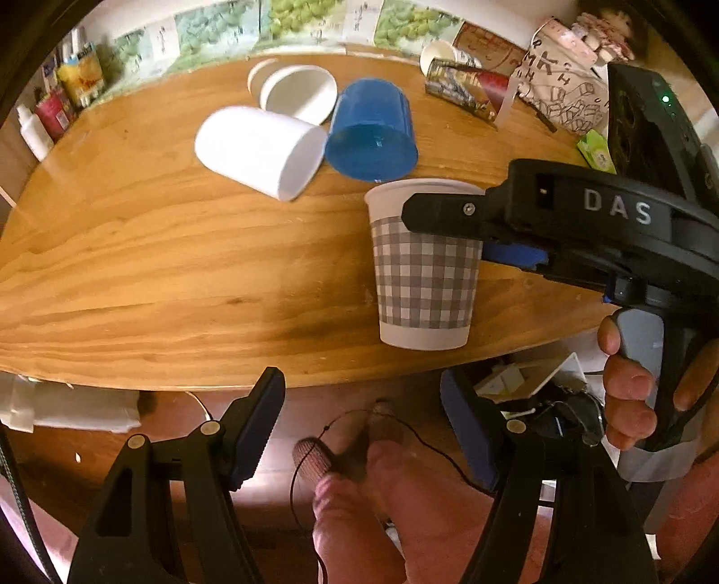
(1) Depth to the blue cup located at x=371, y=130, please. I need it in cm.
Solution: 16.3 centimetres
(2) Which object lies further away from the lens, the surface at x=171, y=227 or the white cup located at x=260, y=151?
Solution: the surface at x=171, y=227
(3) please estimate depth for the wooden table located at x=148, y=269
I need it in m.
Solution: 0.158 metres
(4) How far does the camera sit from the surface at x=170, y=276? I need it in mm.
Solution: 160 millimetres
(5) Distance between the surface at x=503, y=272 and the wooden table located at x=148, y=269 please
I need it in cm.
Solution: 28.0 centimetres
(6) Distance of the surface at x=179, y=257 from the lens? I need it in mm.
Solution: 165 millimetres
